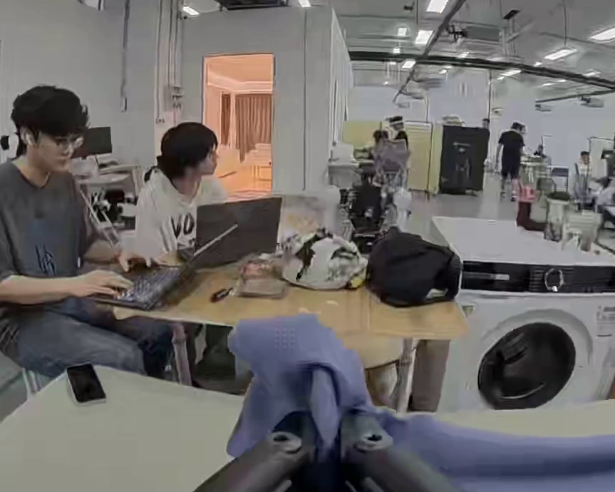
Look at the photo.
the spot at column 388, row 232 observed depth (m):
1.15
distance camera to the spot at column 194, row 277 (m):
1.21
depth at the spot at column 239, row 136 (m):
6.24
